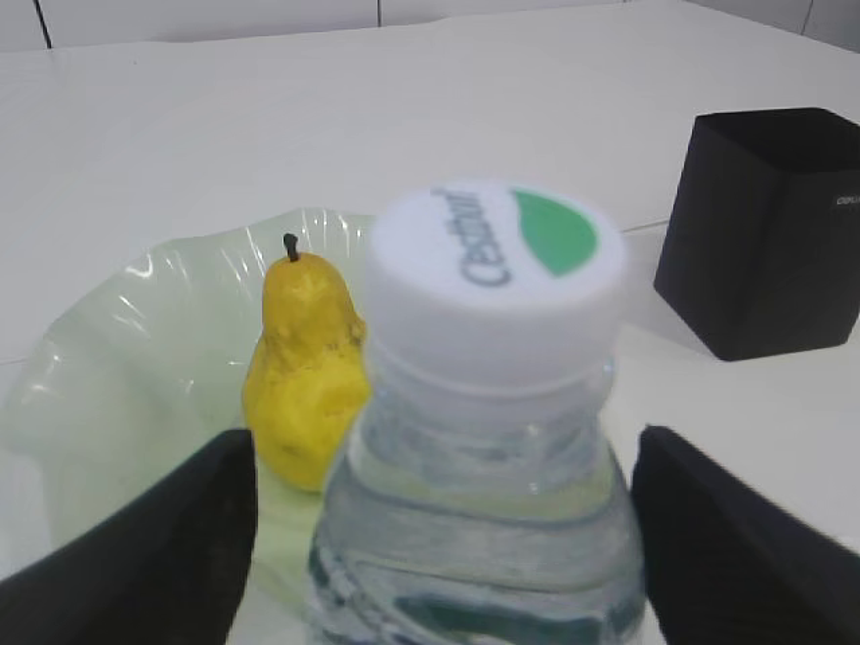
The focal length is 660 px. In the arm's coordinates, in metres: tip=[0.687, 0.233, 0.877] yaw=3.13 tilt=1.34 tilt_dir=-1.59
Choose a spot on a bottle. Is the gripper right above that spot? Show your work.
Bottle: pixel (476, 524)
Spot straight below the gripper: (445, 495)
Offset right in the image ≈ 0.001 m
Offset up in the image ≈ -0.027 m
Image right, in the arm's axes = (cos(yaw), sin(yaw)) = (cos(3.13), sin(3.13)) = (-1.000, 0.012)
Image up, in the arm's axes = (-sin(yaw), cos(yaw)) = (-0.012, -1.000)
Move = offset right · image right + offset up · image up = 0.001 · (-1.000, 0.012) + (-0.027) · (-0.012, -1.000) = (-0.001, 0.027) m
Goal = tip + move = (0.687, 0.233) + (-0.001, 0.027) = (0.686, 0.260) m
Length of the move = √((-0.001)² + 0.027²) = 0.027 m
Lined up (within 0.02 m)? 0.027 ≥ 0.02, so no
